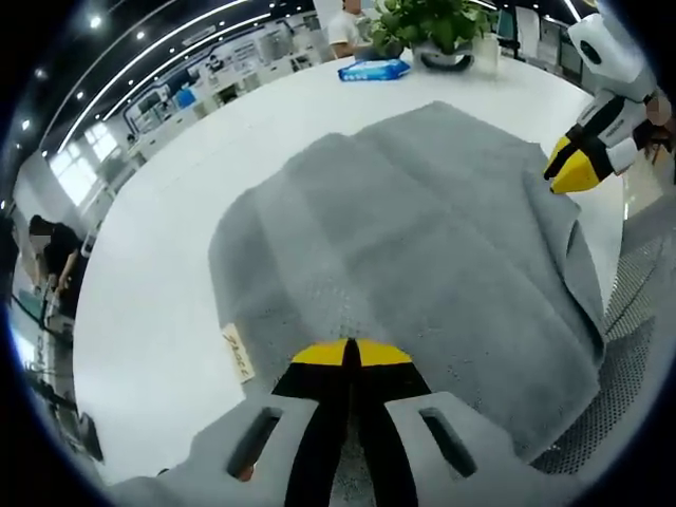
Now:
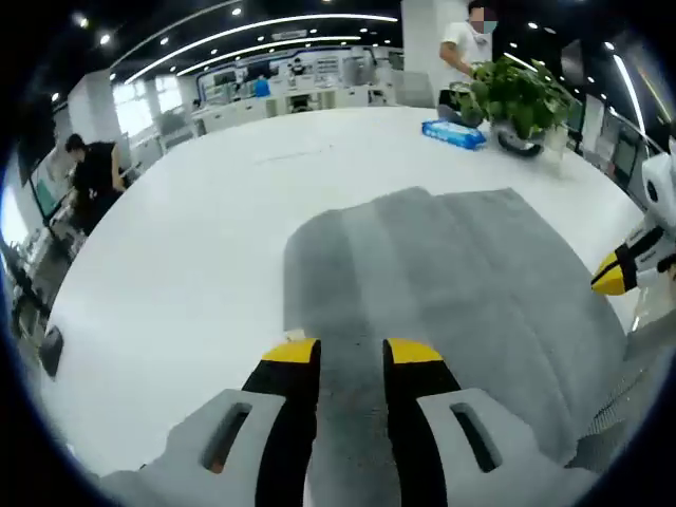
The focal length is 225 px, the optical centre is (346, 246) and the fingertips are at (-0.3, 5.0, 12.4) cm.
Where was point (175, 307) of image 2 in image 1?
[148, 346]
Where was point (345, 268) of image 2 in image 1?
[260, 245]
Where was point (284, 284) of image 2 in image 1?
[213, 284]
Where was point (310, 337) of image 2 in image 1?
[241, 329]
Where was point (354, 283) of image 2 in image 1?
[270, 257]
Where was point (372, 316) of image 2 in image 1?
[291, 285]
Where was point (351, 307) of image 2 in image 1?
[270, 284]
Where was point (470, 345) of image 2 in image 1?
[418, 283]
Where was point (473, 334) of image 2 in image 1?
[421, 268]
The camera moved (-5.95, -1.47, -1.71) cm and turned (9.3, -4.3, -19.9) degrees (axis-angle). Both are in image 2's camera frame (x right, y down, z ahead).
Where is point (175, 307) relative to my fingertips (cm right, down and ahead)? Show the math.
Match in image 1: (148, 346)
Lens distortion: too large to triangulate
Depth ≈ 16.6 cm
Right of the camera ≈ -16.7 cm
Down from the camera ≈ 6.0 cm
Offset = (right, down, depth) - fingertips = (-16.7, 6.0, 16.6) - (-0.3, 5.0, 12.4) = (-16.4, 1.0, 4.2) cm
Would the fingertips close on that exact spot? no
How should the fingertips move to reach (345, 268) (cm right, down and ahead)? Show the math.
Match in image 1: (260, 245)
Lens distortion: small
Corrected for the turn = (260, 245) rotated by (-9.3, 4.3, 19.9) degrees = (278, 255)
Shift in x = 278 - 345 = -67 px
Pixels from centre = 278 - 346 = -68 px
Depth = (focal length · move right - pixels from centre · move ahead) / shift = (225 · (-5.95) - (-68) · (-1.71)) / (-67) = (-1338.75 - 116.28) / (-67) = -1455.03 / (-67) = 21.7 cm
Right of the camera = (x - centre x) · depth / focal length = (345 - 346) · 21.7 / 225 = -0.1 cm
Down from the camera = (y - centre y) · depth / focal length = (268 - 246) · 21.7 / 225 = 2.1 cm
Offset = (right, down, depth) - fingertips = (-0.1, 2.1, 21.7) - (-0.3, 5.0, 12.4) = (0.2, -2.9, 9.3) cm
Would the fingertips close on that exact spot? no
